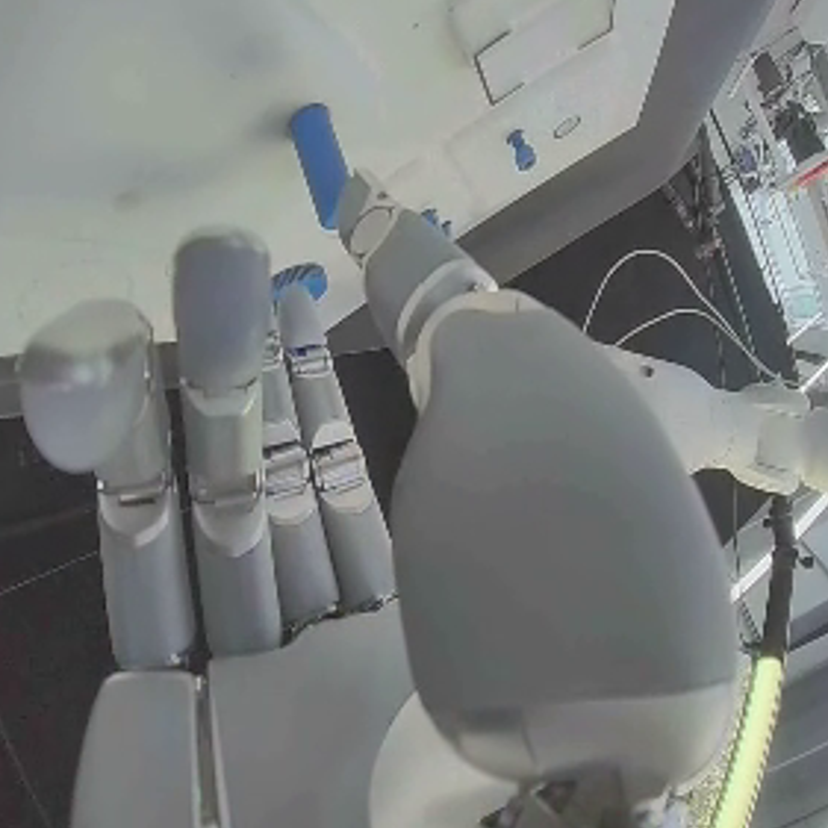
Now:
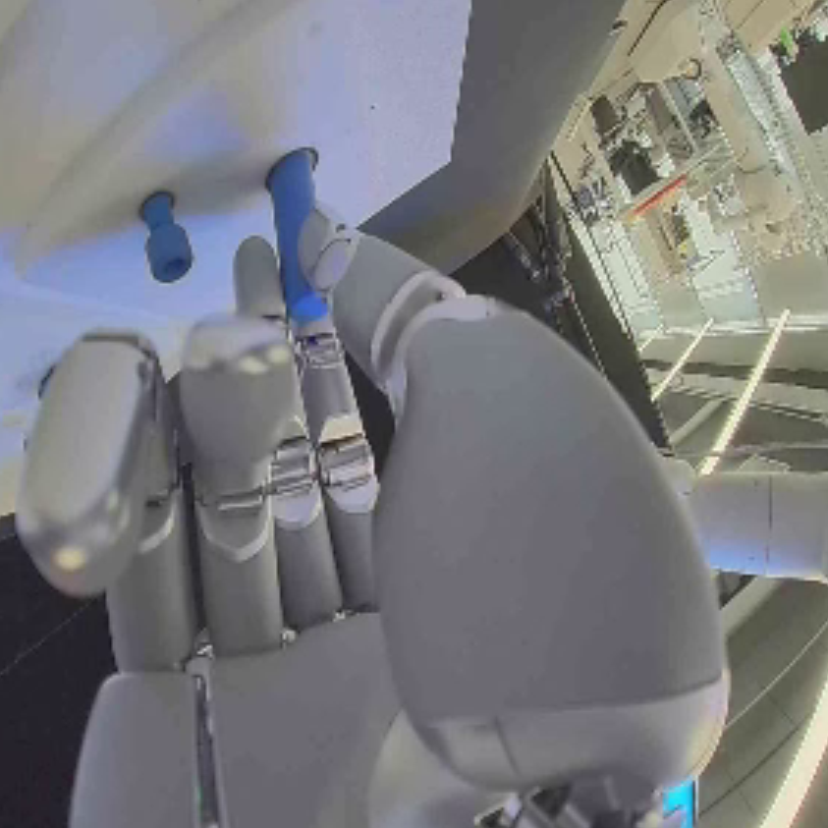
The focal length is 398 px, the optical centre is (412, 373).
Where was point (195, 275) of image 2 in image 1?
[497, 176]
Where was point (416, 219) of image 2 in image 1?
[606, 163]
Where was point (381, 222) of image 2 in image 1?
[587, 161]
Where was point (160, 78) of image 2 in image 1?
[533, 82]
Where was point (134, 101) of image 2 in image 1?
[521, 89]
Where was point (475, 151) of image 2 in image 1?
[650, 119]
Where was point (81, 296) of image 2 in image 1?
[450, 173]
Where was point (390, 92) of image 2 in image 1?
[610, 89]
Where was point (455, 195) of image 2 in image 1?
[633, 148]
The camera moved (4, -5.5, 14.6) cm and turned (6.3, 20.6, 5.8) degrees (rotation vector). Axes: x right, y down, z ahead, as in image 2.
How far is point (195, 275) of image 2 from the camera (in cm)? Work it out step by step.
In image 1: (497, 176)
Lens distortion: too large to triangulate
Depth ≈ 15.5 cm
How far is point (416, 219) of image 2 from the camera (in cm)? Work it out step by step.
In image 1: (606, 163)
Lens distortion: too large to triangulate
Depth ≈ 30.1 cm
